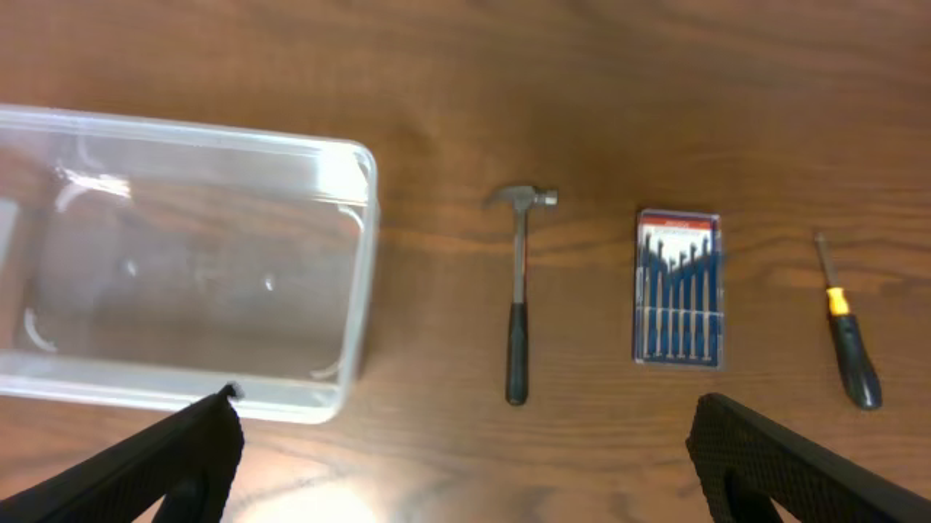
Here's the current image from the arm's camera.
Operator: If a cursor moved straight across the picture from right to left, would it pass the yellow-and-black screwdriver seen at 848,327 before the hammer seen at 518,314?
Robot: Yes
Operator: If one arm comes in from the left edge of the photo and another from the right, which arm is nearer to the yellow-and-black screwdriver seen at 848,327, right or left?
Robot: Right
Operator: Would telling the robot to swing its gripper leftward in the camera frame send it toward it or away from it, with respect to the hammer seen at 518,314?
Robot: Away from it
